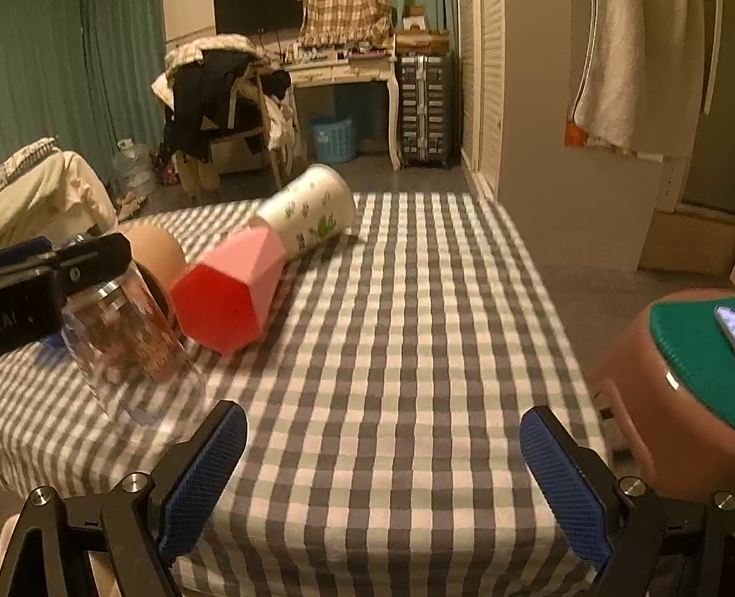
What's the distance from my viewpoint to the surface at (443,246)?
32.5 cm, roughly.
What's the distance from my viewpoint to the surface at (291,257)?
31.3 cm, roughly.
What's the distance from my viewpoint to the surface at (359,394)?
20.3 cm, roughly.
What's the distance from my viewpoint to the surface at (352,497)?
15.2 cm, roughly.
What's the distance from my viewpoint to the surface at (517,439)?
16.7 cm, roughly.
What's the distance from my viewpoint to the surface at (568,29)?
72.7 cm, roughly.
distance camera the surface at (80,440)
17.6 cm, roughly.
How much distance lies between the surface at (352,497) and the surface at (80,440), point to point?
The distance is about 18.2 cm.
